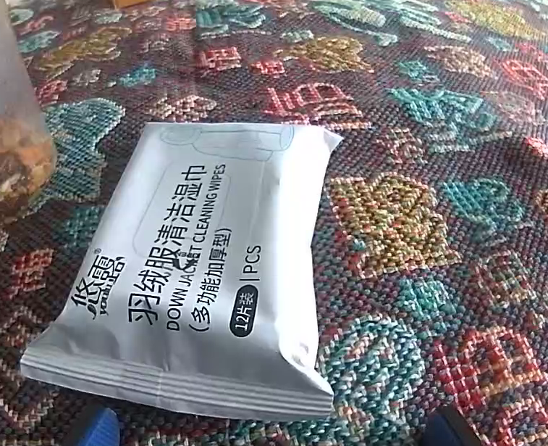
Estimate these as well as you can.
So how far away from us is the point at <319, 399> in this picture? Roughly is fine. 10 centimetres
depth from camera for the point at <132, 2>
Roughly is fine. 37 centimetres
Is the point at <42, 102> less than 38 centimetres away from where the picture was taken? yes
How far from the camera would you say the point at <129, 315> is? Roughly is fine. 11 centimetres
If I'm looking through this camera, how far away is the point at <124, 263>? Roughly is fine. 12 centimetres
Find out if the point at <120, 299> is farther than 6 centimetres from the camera yes
